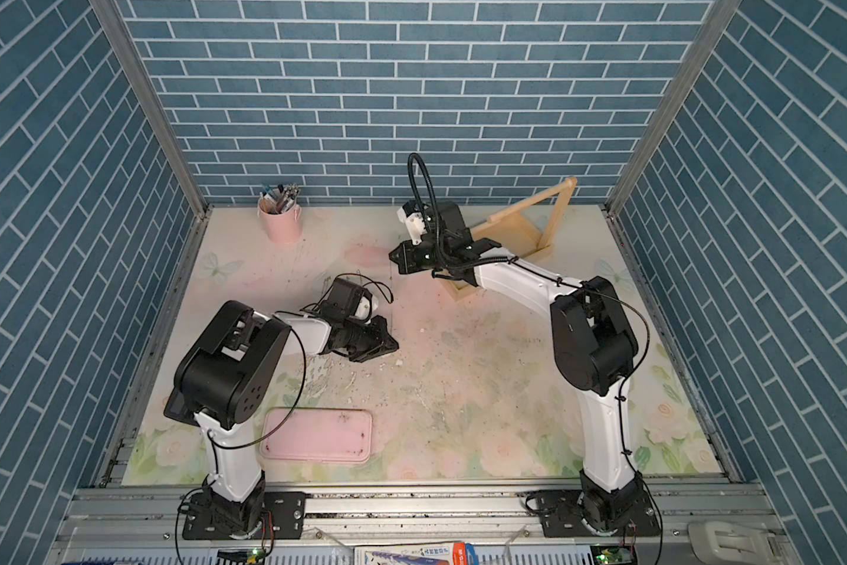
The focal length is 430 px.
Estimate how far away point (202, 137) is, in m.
1.092
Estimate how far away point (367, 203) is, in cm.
126.0
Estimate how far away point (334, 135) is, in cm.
108.4
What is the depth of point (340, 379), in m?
0.915
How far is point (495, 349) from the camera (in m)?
0.963
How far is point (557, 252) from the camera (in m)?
1.123
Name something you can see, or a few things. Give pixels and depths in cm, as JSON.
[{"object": "pens in cup", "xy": [282, 198], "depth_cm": 102.3}]
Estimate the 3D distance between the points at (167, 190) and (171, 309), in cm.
29.9
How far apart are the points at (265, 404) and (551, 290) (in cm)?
61.4
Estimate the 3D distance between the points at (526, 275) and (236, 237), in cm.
80.6
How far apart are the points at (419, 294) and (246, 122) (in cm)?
59.5
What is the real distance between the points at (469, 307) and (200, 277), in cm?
66.9
